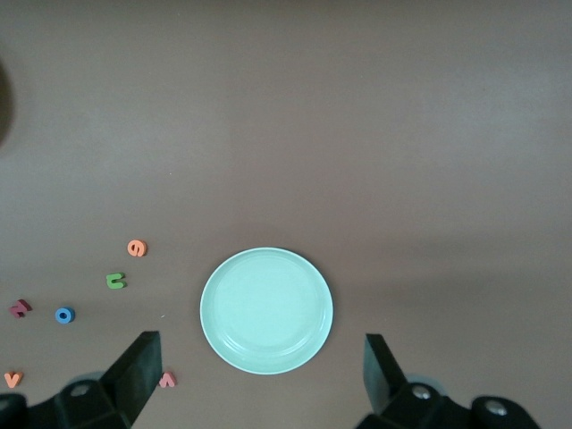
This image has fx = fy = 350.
Estimate the green plate located at 266,309's real width, not how big it looks in the image. Use centimetres. Round it.
About 20 centimeters.

For this image, determine the depth of the green plate located at 266,309. Use centimetres. Round it.
About 53 centimeters.

